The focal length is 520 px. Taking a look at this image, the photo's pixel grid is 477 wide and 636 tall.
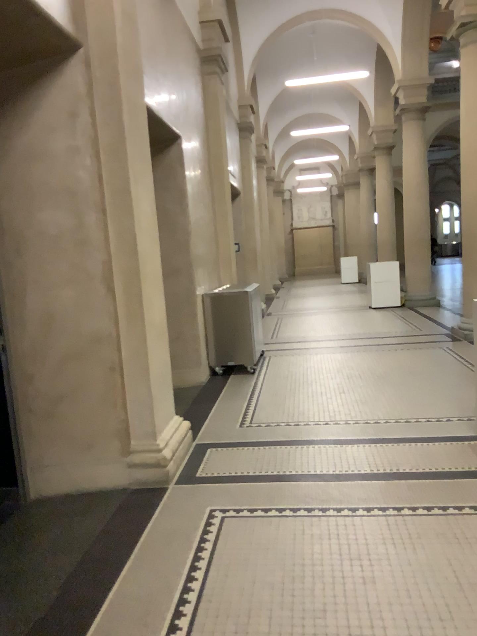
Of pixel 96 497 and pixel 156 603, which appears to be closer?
pixel 156 603

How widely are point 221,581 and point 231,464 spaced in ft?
4.27

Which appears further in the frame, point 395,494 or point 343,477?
point 343,477

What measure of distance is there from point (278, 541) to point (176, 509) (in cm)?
70

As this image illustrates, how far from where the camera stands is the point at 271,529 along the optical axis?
2.74 meters

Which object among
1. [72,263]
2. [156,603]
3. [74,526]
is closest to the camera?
[156,603]

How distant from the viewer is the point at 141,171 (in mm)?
3373

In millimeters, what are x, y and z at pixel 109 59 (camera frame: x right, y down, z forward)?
(-812, -1600, 3262)

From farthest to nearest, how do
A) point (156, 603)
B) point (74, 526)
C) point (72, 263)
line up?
1. point (72, 263)
2. point (74, 526)
3. point (156, 603)

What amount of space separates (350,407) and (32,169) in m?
3.16

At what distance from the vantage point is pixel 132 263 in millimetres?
3332

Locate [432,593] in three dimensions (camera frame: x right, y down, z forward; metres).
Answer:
(0.79, 1.14, 2.14)

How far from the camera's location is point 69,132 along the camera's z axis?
3.15 metres

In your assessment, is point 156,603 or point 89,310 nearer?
point 156,603

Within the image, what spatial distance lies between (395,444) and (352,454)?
1.13 feet

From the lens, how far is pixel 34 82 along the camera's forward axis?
10.1ft

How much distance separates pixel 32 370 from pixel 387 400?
10.0 ft

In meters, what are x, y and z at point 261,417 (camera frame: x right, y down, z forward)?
(0.19, 0.88, 4.55)

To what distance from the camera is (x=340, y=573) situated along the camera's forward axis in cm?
232

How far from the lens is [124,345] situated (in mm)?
3363

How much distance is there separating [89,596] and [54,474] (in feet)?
3.90

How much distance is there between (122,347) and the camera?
336 centimetres

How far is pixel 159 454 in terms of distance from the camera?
3.51 metres
